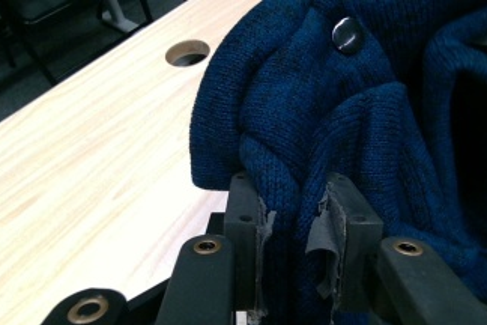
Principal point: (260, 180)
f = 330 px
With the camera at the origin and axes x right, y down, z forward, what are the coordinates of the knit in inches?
0.3, 0.4, 3.5
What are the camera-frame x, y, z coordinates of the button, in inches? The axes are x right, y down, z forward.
1.3, -2.1, 4.7
